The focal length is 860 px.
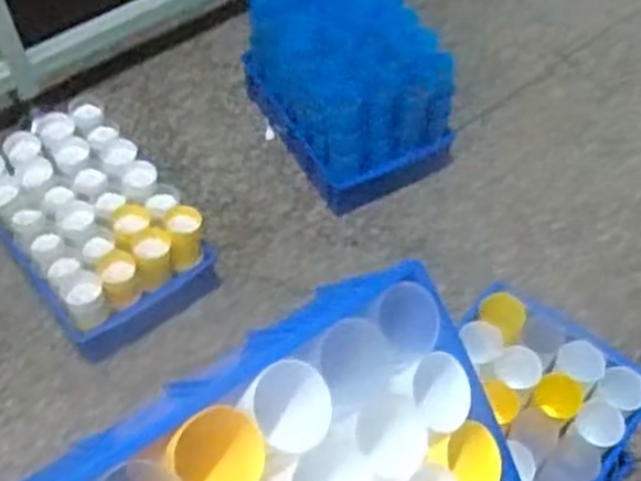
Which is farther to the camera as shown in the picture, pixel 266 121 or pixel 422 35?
pixel 266 121

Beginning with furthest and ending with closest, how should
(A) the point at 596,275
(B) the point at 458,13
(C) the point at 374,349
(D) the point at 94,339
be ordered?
(B) the point at 458,13 > (A) the point at 596,275 > (D) the point at 94,339 > (C) the point at 374,349

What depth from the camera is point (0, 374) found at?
4.676 feet

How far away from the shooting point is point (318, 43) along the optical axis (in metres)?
1.45

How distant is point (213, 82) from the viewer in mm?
1771

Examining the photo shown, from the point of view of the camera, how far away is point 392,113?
1447 millimetres

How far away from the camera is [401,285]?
658 mm

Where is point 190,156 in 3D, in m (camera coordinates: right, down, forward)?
(-0.249, -0.160, 1.667)

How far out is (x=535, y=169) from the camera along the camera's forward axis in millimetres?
1828

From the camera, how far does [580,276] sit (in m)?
1.51

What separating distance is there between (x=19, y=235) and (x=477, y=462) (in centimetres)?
95.8

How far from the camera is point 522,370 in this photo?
1142 mm

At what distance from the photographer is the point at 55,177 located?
1.46m

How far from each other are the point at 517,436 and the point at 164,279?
24.18 inches

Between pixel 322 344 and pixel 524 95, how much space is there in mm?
1344

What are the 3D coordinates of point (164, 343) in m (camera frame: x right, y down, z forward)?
(-0.255, 0.170, 1.414)

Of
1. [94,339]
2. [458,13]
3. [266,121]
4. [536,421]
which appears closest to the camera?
[536,421]

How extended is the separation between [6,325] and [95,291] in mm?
217

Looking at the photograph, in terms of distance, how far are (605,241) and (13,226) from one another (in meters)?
1.05

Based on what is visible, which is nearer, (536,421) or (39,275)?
(536,421)

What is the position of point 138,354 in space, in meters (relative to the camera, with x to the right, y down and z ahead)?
(-0.296, 0.186, 1.403)

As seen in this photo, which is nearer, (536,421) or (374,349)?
(374,349)

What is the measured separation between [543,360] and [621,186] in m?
0.75
